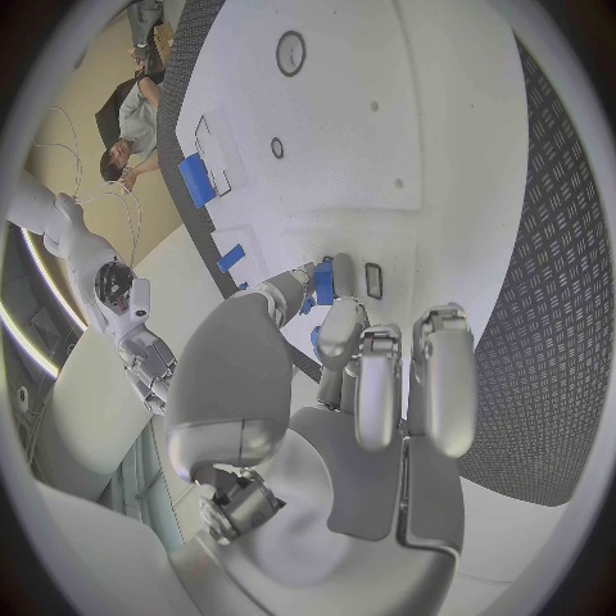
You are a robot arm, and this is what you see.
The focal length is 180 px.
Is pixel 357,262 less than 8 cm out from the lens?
no
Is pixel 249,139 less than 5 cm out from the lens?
no
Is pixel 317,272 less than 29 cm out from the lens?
yes
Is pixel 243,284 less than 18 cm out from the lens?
no
